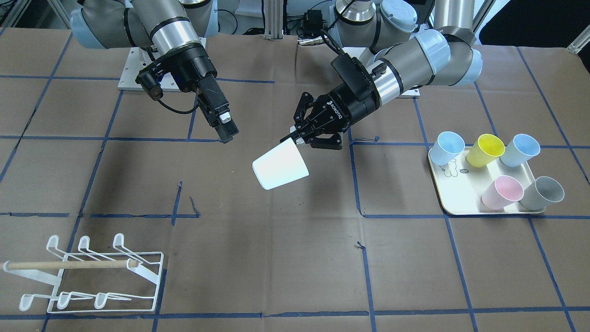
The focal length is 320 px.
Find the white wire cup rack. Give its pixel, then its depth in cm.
(69, 276), 74.9 cm
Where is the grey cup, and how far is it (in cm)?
(544, 191), 88.3 cm
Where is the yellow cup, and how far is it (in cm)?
(486, 148), 94.1 cm
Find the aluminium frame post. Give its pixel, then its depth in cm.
(274, 9), 109.4 cm
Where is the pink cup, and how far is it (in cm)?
(505, 190), 88.1 cm
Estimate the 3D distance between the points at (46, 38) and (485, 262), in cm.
158.7
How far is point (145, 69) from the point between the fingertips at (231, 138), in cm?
18.0
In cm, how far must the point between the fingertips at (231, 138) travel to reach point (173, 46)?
18.2
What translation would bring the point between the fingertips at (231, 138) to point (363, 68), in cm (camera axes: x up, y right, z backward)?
10.1, 22.8, 9.7
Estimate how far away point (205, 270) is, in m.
0.774
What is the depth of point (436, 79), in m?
0.669
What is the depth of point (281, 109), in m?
1.035
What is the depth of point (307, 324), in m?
0.724
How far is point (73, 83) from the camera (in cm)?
104.5
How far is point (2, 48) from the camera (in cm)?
110.4
